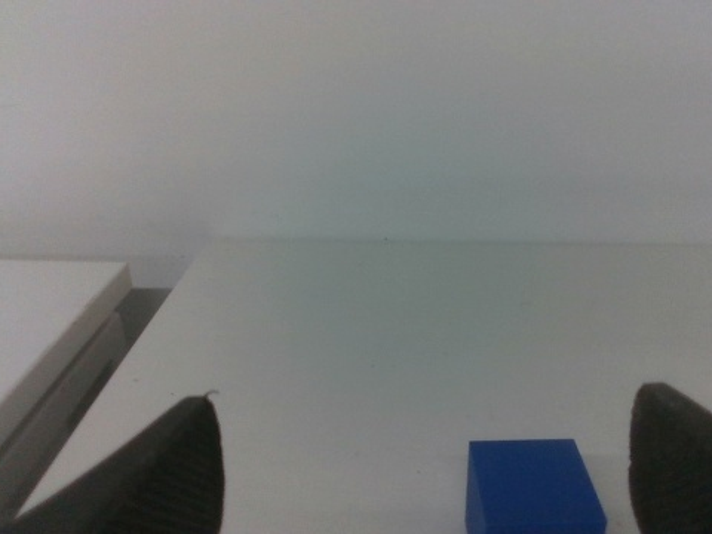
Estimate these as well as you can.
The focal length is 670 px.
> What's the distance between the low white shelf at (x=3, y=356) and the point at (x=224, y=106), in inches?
10.4in
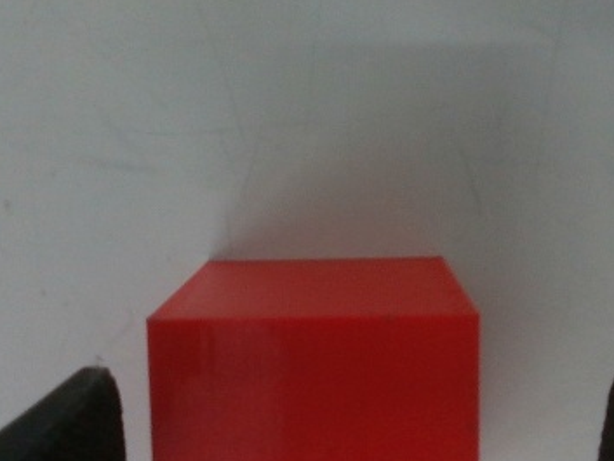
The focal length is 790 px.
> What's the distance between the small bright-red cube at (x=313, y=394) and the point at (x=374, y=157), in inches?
2.5in
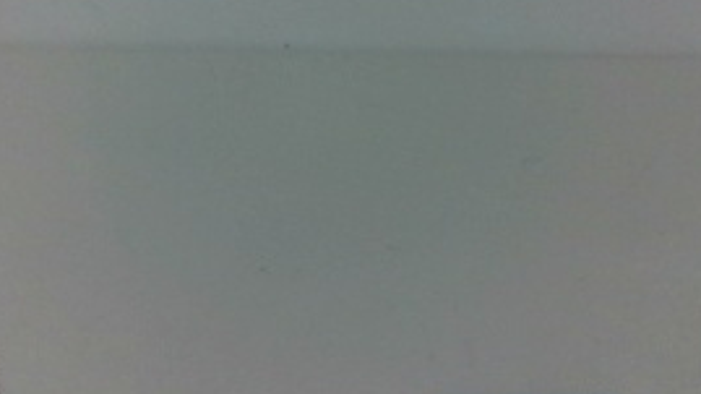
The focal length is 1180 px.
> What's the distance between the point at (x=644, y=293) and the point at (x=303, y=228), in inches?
5.4in
